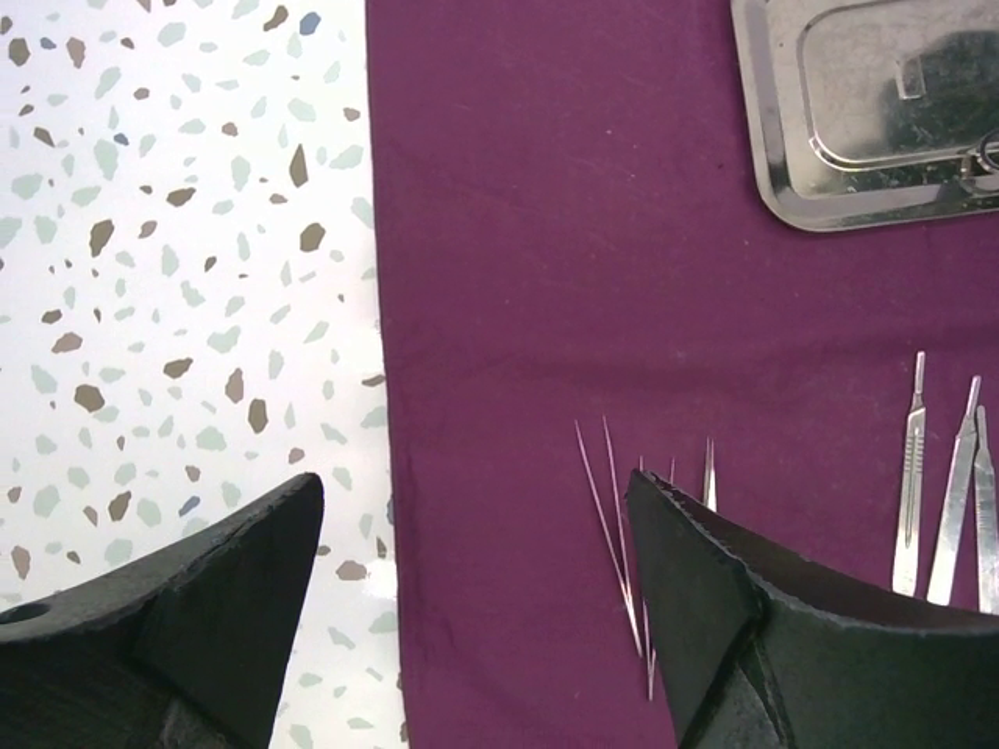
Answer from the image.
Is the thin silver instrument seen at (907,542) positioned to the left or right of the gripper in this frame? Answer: Right
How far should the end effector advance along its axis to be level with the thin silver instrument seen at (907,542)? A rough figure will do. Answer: 7 centimeters
